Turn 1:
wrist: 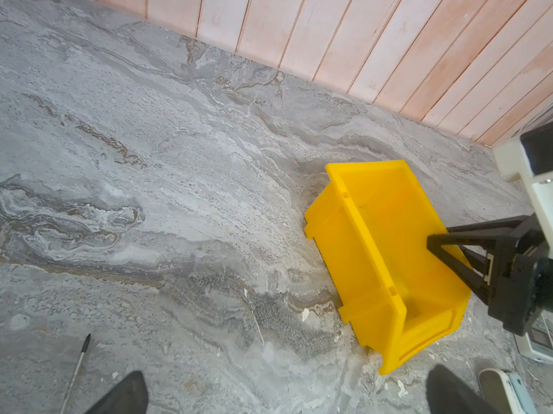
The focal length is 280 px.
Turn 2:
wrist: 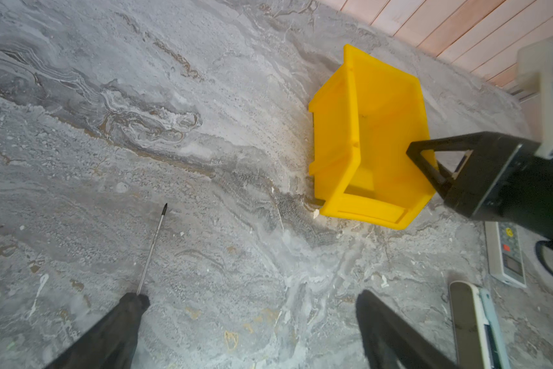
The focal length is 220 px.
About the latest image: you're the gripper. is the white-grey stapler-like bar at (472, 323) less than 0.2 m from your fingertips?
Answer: No
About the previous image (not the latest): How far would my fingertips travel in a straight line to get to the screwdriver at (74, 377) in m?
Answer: Measured at the fingertips, my distance to the screwdriver at (74, 377) is 0.169 m.
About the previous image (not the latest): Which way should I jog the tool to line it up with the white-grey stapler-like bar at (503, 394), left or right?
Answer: The white-grey stapler-like bar at (503, 394) lies to the gripper's right.
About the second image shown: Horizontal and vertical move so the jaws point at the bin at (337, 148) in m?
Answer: To face the bin at (337, 148) head-on, the hand should translate 0.099 m right and 0.010 m up.
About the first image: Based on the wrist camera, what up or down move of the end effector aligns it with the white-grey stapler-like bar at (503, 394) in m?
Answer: In the end effector frame, the vertical misalignment between the approach axis and the white-grey stapler-like bar at (503, 394) is 0.198 m down.
